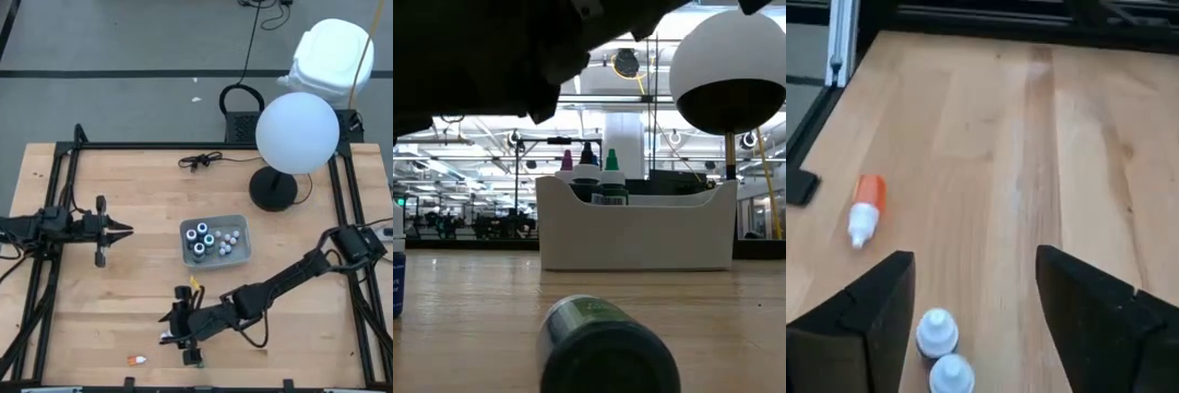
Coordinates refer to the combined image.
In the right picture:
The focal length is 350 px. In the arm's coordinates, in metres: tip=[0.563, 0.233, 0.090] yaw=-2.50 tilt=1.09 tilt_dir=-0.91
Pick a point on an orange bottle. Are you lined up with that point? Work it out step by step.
Orange bottle: at (866, 207)
Spot straight below the gripper: (971, 352)
Error right in the image ≈ -0.058 m
Error up in the image ≈ 0.076 m
Image right, in the arm's axes = (cos(yaw), sin(yaw)) = (cos(-2.50), sin(-2.50)) = (-0.801, -0.598)
Image up, in the arm's axes = (-sin(yaw), cos(yaw)) = (0.598, -0.801)
Move = error right × image right + error up × image up = -0.058 × (-0.801, -0.598) + 0.076 × (0.598, -0.801) = (0.092, -0.026) m
Target = tip + move = (0.563, 0.233) + (0.092, -0.026) = (0.655, 0.207) m
Length of the move = √(0.092² + (-0.026)²) = 0.096 m
Lined up (within 0.02 m)? 0.096 ≥ 0.02, so no
